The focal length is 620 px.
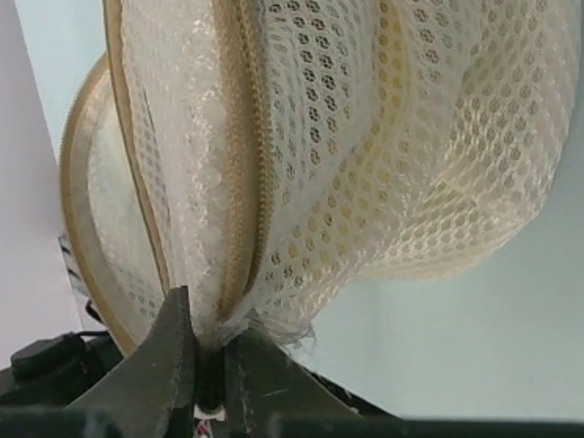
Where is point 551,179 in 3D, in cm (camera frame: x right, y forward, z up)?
(7.4, 18.7, 1.1)

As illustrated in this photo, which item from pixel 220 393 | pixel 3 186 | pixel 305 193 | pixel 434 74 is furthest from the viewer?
pixel 3 186

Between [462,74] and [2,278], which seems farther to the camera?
[2,278]

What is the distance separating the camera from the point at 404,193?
0.525 ft

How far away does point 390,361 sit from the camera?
28.0 cm

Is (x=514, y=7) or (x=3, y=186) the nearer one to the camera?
(x=514, y=7)

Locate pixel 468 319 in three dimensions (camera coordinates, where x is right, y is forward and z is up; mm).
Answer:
(65, 235, -37)

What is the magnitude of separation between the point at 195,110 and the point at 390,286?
0.174 meters

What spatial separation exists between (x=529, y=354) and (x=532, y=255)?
0.037 m

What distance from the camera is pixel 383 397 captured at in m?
0.293

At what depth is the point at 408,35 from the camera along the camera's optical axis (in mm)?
161

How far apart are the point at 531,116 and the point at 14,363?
1.270ft

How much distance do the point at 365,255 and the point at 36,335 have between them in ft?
2.270

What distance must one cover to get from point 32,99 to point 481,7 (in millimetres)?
639

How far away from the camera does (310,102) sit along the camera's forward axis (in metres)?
0.135

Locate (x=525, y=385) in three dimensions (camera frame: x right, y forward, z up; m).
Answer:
(0.081, 0.223, -0.058)

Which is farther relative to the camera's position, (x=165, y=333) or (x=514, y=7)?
(x=514, y=7)

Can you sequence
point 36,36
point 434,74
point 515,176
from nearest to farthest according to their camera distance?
1. point 434,74
2. point 515,176
3. point 36,36

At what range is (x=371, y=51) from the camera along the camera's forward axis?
154 millimetres

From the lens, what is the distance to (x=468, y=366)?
0.793 feet

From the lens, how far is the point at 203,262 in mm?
111

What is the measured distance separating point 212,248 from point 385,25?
84 mm

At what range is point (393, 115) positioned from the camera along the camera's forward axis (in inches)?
6.28
